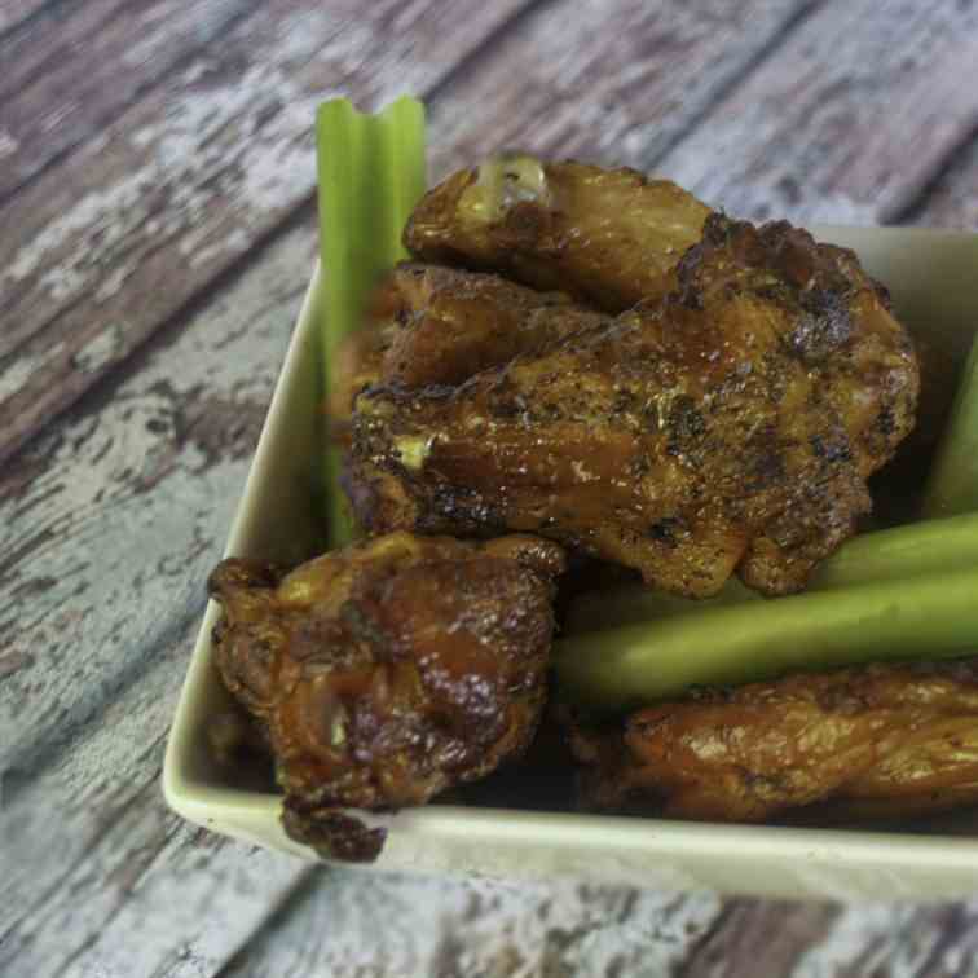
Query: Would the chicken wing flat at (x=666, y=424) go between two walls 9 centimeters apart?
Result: yes
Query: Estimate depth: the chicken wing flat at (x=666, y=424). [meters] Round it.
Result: approx. 0.26 meters
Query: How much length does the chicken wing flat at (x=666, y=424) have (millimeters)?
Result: approx. 88 millimeters
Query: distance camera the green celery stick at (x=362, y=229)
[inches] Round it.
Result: approx. 12 inches
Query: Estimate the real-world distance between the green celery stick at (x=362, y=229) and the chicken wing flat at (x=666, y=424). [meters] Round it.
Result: approx. 0.09 meters
